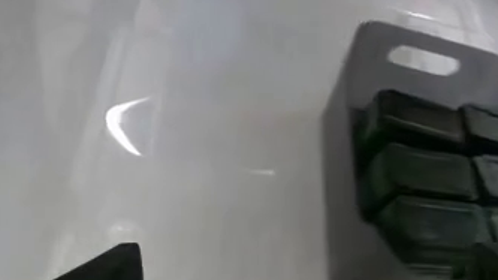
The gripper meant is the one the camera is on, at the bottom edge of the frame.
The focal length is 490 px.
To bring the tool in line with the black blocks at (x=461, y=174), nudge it right.
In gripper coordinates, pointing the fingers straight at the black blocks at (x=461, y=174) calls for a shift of 10.0cm right and 3.6cm down.
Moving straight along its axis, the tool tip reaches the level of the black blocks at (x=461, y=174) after 17.3cm.
